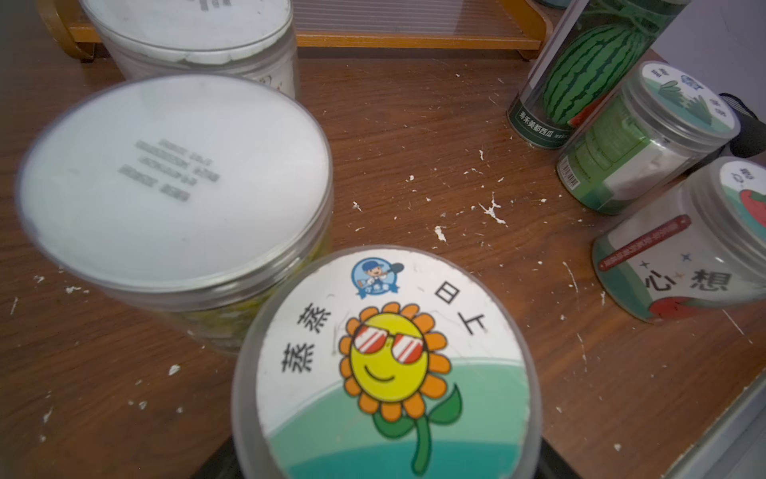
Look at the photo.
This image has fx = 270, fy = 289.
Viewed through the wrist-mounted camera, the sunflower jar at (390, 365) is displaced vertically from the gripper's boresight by 3.6 cm up.
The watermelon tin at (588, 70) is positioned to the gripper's right.
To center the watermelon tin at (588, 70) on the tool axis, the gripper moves 17.3 cm right and 11.8 cm up.
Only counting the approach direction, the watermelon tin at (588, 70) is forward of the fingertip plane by 20.6 cm.
